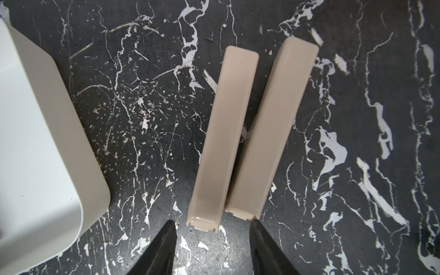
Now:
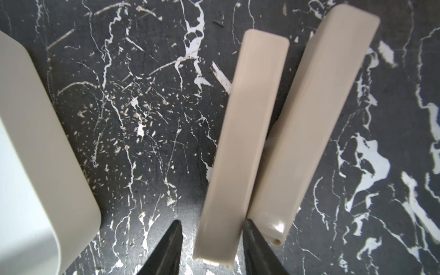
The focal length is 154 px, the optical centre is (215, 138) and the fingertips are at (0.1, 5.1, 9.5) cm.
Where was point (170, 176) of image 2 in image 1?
[169, 161]
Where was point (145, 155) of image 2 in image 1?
[148, 145]
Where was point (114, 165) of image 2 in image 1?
[122, 153]
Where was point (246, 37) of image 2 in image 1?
[227, 52]
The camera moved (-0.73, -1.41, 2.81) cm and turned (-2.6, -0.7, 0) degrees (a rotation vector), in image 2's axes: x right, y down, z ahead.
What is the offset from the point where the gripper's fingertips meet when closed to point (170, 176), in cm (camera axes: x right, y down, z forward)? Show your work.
Match in image 1: (169, 161)
Lens distortion: small
With the camera's turn undone = (169, 161) rotated by (2.6, 0.7, 0) degrees = (171, 154)
Parallax in y = 154 - 176 = -22 px
Pixels from centre = 154 - 138 = 16 px
Depth = (focal length * move down - pixels from centre * move ahead) / parallax = (154 * (-1.41) - 16 * 2.81) / (-22) = (-217.14 - 44.96) / (-22) = -262.1 / (-22) = 11.9 cm
Right of the camera ≈ -3.4 cm
Down from the camera ≈ 2.7 cm
From the fingertips = (right, down, depth) - fingertips = (-3.4, 2.7, 11.9) - (0.1, 5.1, 9.5) = (-3.5, -2.4, 2.4) cm
Would the fingertips close on that exact spot? no
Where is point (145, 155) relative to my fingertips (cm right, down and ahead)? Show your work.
Match in image 1: (148, 145)
Lens distortion: small
With the camera's turn undone = (148, 145) rotated by (2.6, 0.7, 0) degrees = (150, 138)
Parallax in y = 138 - 155 = -17 px
Pixels from centre = 138 - 138 = 0 px
Depth = (focal length * move down - pixels from centre * move ahead) / parallax = (154 * (-1.41) - 0 * 2.81) / (-17) = (-217.14 - 0) / (-17) = -217.14 / (-17) = 12.8 cm
Right of the camera = (x - centre x) * depth / focal length = (145 - 215) * 12.8 / 154 = -5.8 cm
Down from the camera = (y - centre y) * depth / focal length = (155 - 138) * 12.8 / 154 = 1.4 cm
From the fingertips = (right, down, depth) - fingertips = (-5.8, 1.4, 12.8) - (0.1, 5.1, 9.5) = (-5.9, -3.7, 3.3) cm
Would the fingertips close on that exact spot? no
